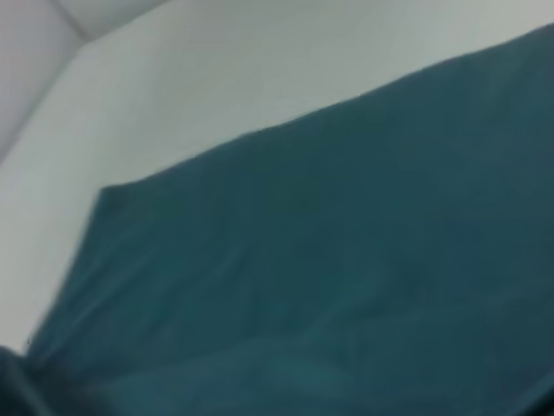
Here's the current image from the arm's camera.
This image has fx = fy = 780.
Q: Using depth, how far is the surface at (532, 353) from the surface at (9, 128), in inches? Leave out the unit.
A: 32.9
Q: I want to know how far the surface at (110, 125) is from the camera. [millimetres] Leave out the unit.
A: 857
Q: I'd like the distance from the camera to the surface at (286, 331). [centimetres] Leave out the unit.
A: 45.3
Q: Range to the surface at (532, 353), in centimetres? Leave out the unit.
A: 34.8
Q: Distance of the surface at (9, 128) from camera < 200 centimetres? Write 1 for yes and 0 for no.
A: 1
